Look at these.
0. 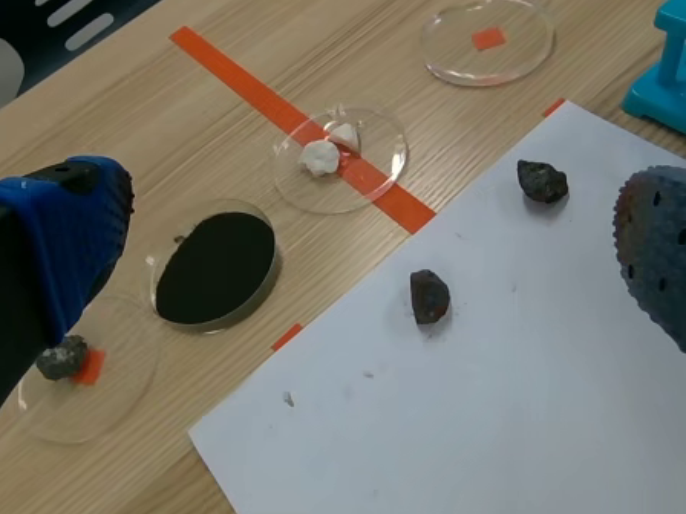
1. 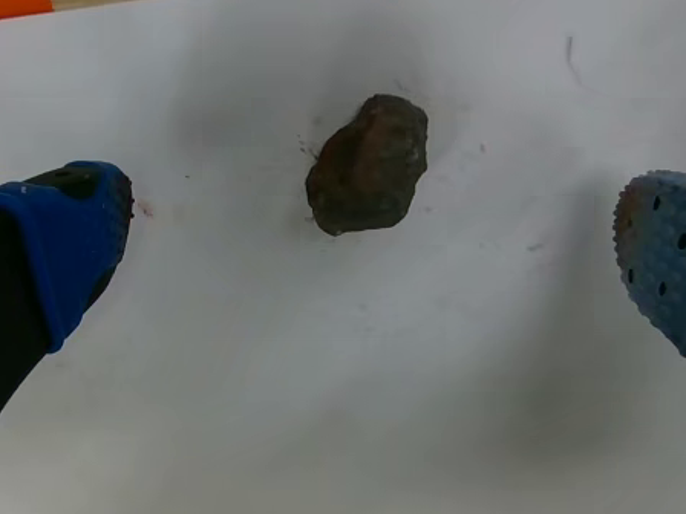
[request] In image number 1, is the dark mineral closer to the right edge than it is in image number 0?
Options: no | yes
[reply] no
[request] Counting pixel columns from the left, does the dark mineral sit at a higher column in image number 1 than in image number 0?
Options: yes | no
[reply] no
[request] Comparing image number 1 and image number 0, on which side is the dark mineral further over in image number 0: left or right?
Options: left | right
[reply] right
